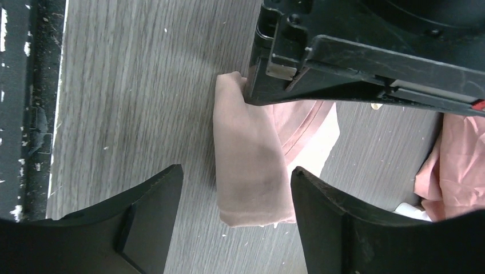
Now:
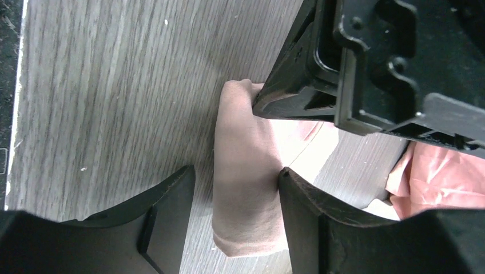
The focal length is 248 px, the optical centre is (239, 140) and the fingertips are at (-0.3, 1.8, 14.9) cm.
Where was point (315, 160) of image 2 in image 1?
[319, 151]
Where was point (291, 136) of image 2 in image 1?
[288, 124]
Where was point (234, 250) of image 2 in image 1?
[235, 220]
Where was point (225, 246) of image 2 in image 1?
[227, 217]
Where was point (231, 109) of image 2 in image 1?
[226, 99]
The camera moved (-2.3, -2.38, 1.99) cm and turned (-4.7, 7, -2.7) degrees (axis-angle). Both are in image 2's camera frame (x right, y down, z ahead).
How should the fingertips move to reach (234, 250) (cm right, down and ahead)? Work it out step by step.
Same point in image 1: (235, 220)
Lens distortion: small
Without the rotation = (235, 220) rotated by (4.7, -7, 2.7) degrees = (202, 198)
Shift in y = 198 - 250 = -52 px
Pixels from centre = 198 - 140 = 58 px
Depth = (focal length * move down - pixels from centre * move ahead) / shift = (248 * (-2.38) - 58 * 1.99) / (-52) = (-590.24 - 115.42) / (-52) = -705.66 / (-52) = 13.6 cm
Right of the camera = (x - centre x) * depth / focal length = (234 - 239) * 13.6 / 248 = -0.3 cm
Down from the camera = (y - centre y) * depth / focal length = (250 - 140) * 13.6 / 248 = 6.0 cm
Offset = (right, down, depth) - fingertips = (-0.3, 6.0, 13.6) - (-0.3, 1.8, 14.9) = (0.0, 4.2, -1.3) cm
Between the fingers? maybe
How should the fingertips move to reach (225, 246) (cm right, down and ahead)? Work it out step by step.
Same point in image 1: (227, 217)
Lens distortion: small
Without the rotation = (227, 217) rotated by (4.7, -7, 2.7) degrees = (194, 195)
Shift in y = 195 - 246 = -51 px
Pixels from centre = 195 - 140 = 55 px
Depth = (focal length * move down - pixels from centre * move ahead) / shift = (248 * (-2.38) - 55 * 1.99) / (-51) = (-590.24 - 109.45) / (-51) = -699.69 / (-51) = 13.7 cm
Right of the camera = (x - centre x) * depth / focal length = (225 - 239) * 13.7 / 248 = -0.8 cm
Down from the camera = (y - centre y) * depth / focal length = (246 - 140) * 13.7 / 248 = 5.9 cm
Offset = (right, down, depth) - fingertips = (-0.8, 5.9, 13.7) - (-0.3, 1.8, 14.9) = (-0.5, 4.1, -1.2) cm
Between the fingers? maybe
